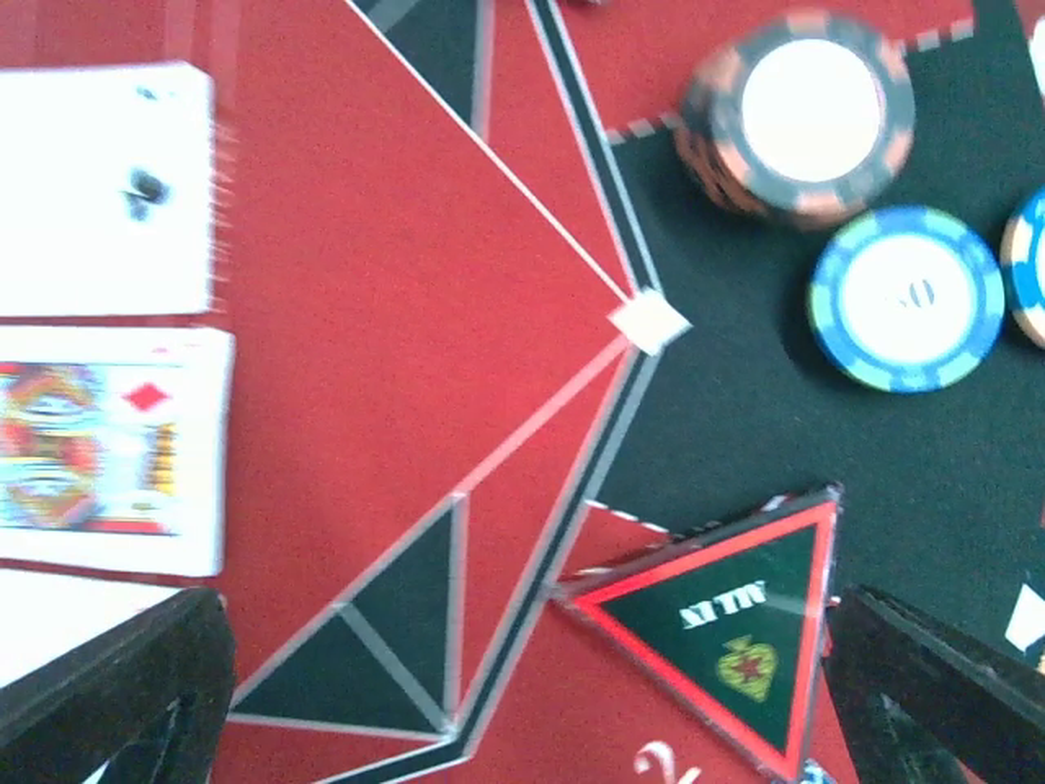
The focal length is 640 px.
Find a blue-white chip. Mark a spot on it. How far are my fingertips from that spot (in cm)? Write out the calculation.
Where the fingertips would meet: pixel (526, 628), depth ≈ 9.5 cm
Blue-white chip: pixel (905, 289), depth ≈ 13.7 cm
Ahead = object depth - fingertip depth = 13.7 - 9.5 = 4.2 cm
Right of the fingertips ≈ 8.3 cm
Down from the fingertips ≈ -5.7 cm
Total distance = √(ahead² + right² + down²) = √(4.2² + 8.3² + (-5.7)²) = 10.9 cm
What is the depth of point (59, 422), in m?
0.161
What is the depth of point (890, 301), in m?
0.137
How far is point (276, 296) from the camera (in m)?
0.159
